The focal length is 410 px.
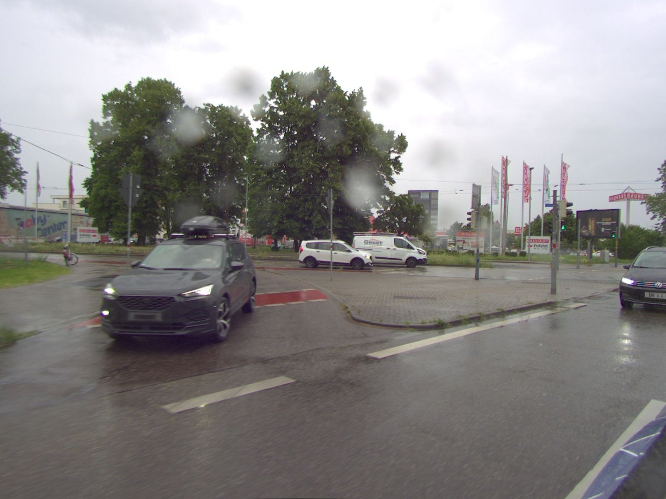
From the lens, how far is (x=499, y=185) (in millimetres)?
57598

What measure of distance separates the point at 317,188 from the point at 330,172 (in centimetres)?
226

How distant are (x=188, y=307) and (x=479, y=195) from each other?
17.2 metres

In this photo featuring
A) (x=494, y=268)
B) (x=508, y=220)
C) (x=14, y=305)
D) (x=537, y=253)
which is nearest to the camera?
(x=14, y=305)

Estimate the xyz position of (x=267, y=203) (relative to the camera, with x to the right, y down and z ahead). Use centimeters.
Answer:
(-774, -524, 4780)

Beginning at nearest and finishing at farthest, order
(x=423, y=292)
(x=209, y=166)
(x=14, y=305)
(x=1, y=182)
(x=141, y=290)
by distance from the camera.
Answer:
(x=141, y=290) → (x=14, y=305) → (x=423, y=292) → (x=209, y=166) → (x=1, y=182)

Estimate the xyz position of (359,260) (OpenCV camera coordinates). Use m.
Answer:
(1.47, 0.59, 24.02)

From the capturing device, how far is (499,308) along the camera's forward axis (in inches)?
398

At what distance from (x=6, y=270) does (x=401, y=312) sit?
1617 centimetres

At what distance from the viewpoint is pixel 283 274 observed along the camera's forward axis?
19.6m

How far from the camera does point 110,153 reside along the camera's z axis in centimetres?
5340

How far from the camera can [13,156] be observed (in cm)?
6550

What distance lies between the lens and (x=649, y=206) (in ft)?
169

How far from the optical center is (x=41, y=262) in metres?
19.9

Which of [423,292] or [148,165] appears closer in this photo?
[423,292]

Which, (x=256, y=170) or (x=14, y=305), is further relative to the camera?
(x=256, y=170)

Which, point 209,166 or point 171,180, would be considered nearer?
point 171,180

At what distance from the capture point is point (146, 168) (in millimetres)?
54063

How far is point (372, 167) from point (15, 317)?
4729 cm

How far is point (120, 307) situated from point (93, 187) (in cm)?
6008

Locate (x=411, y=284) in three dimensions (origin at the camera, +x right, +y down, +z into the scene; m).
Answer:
(2.94, 1.26, 15.92)

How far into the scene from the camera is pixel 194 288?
19.4 feet

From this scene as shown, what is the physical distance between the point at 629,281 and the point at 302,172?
127ft
